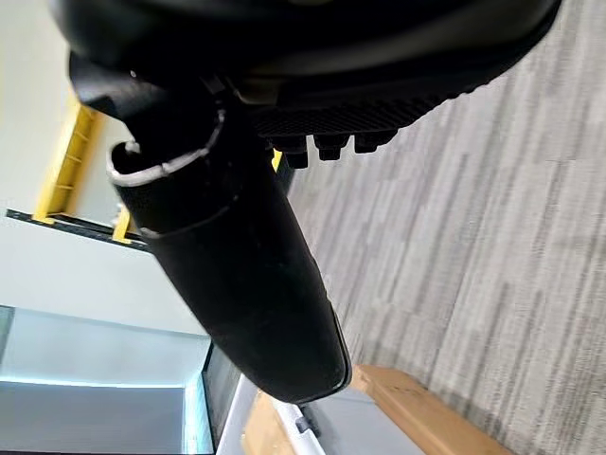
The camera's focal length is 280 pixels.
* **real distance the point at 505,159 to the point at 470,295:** 14.3 in.
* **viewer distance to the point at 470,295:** 28.3 in.
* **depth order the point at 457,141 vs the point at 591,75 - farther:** The point at 457,141.
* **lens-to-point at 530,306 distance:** 23.5 in.
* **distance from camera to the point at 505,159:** 29.2 in.
